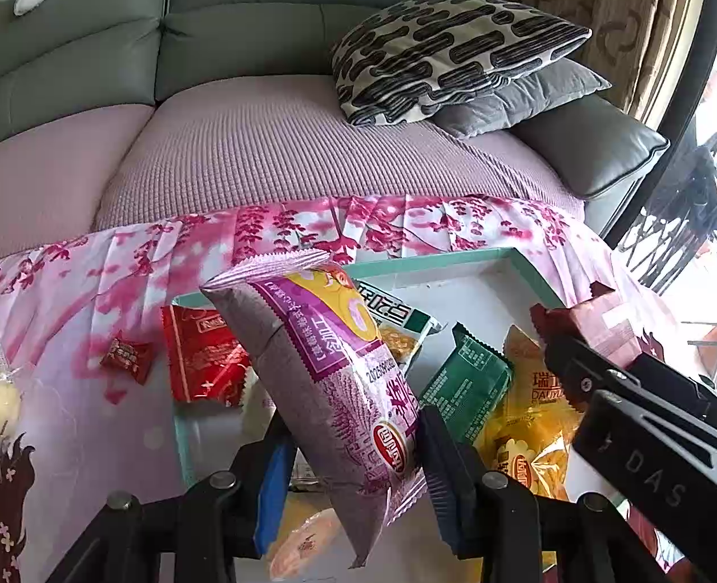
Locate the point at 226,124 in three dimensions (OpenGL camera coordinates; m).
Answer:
(-0.194, 0.255, -0.458)

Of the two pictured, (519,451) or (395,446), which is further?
(519,451)

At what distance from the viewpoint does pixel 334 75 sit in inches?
21.91

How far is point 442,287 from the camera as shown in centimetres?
29.3

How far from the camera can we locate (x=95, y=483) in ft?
0.464

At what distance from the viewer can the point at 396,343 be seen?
211mm

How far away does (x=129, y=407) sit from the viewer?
0.592 feet

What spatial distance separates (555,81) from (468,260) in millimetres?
503

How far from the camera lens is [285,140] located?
425 millimetres

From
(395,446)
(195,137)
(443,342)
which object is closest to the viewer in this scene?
(395,446)

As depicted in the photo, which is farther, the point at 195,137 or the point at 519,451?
the point at 195,137

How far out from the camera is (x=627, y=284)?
1.178ft

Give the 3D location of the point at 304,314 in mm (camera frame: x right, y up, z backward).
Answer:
(-15, -6, -99)

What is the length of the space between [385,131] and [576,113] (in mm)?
410

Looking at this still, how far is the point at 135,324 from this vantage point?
8.64 inches

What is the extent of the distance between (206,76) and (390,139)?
545mm

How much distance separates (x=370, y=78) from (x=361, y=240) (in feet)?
1.022

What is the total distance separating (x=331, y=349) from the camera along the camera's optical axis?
3.83 inches

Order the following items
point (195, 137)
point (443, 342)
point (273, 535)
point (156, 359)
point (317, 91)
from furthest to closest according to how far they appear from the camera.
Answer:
point (317, 91) → point (195, 137) → point (443, 342) → point (156, 359) → point (273, 535)

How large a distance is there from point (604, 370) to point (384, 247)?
23.1 cm

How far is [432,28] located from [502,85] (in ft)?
0.465

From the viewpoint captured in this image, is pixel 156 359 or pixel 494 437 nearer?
pixel 494 437

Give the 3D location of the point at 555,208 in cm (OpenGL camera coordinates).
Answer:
(29.4, 13.1, -45.9)
